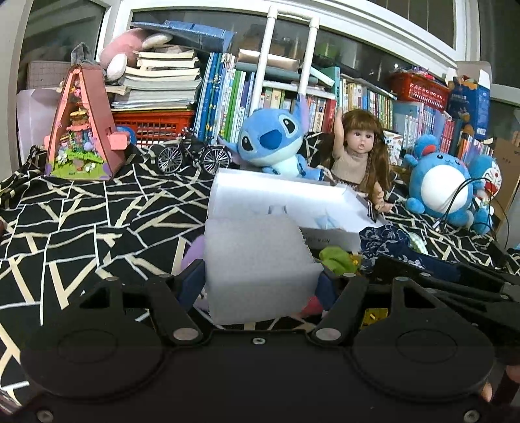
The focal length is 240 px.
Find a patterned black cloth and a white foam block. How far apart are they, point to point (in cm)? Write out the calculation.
Patterned black cloth: at (69, 235), depth ≈ 25.5 cm
White foam block: at (262, 272), depth ≈ 11.7 cm
Offset in the image plane ≈ 26.0 cm
Depth offset = 25.5 - 11.7 = 13.8 cm
Total distance = √(offset in the image plane² + depth offset²) = √(26.0² + 13.8²) = 29.4 cm
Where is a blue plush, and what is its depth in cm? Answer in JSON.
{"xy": [271, 134], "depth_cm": 48.4}
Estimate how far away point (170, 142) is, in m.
0.536
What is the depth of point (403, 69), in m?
0.629
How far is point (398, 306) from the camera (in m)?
0.065
